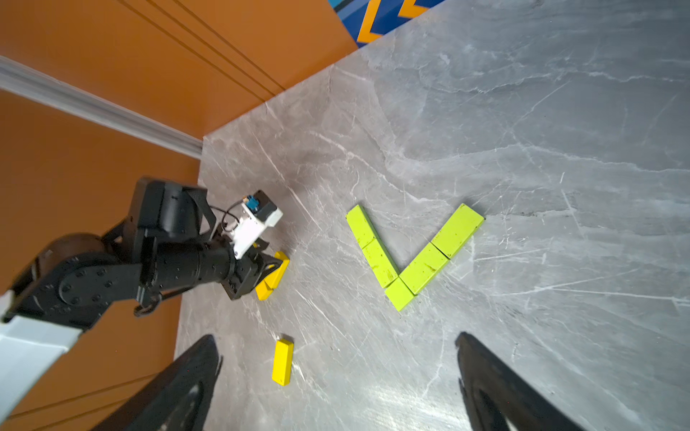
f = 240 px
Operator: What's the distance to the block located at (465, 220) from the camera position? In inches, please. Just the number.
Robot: 11.6
